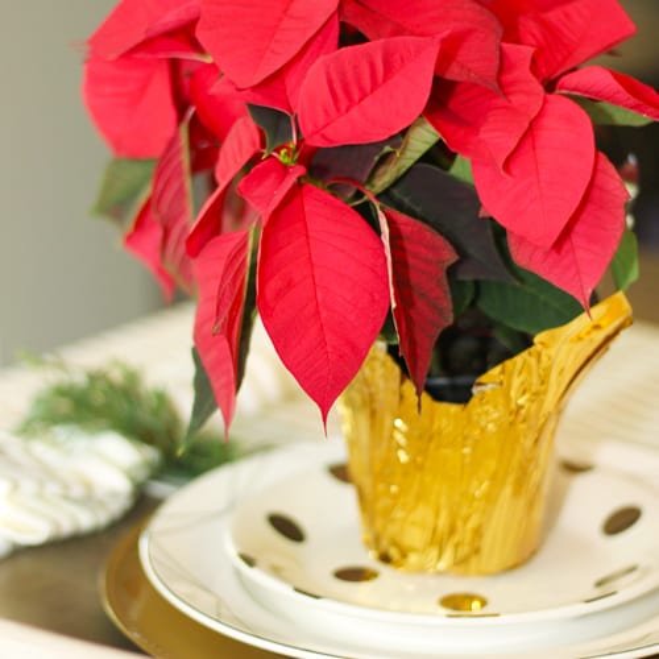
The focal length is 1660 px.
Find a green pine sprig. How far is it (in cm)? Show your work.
Pixel: (124, 417)
Opposite edges: (40, 390), (237, 456)
Apparent size = √((237 − 40)² + (456 − 390)²) = 208 px
Physical size ≈ 14.0 cm
Depth = focal length × physical size ÷ apparent size = 1660 × 14.0 ÷ 208 = 111.7 cm
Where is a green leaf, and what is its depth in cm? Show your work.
Pixel: (527, 303)
Opposite edges: (479, 295), (581, 310)
Apparent size = √((581 − 479)² + (310 − 295)²) = 103 px
Physical size ≈ 5.0 cm
Depth = focal length × physical size ÷ apparent size = 1660 × 5.0 ÷ 103 = 80.6 cm
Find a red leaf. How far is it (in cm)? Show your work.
Pixel: (320, 290)
Opposite edges: (310, 185), (326, 417)
Apparent size = √((326 − 310)² + (417 − 185)²) = 233 px
Physical size ≈ 10.0 cm
Depth = focal length × physical size ÷ apparent size = 1660 × 10.0 ÷ 233 = 71.2 cm
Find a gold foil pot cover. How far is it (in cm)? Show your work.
Pixel: (465, 451)
Opposite edges: (365, 543), (629, 306)
Apparent size = √((629 − 365)² + (543 − 306)²) = 355 px
Physical size ≈ 18.1 cm
Depth = focal length × physical size ÷ apparent size = 1660 × 18.1 ÷ 355 = 84.6 cm
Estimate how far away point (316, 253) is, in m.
0.714
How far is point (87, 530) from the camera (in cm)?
98.9
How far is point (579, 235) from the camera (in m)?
0.740
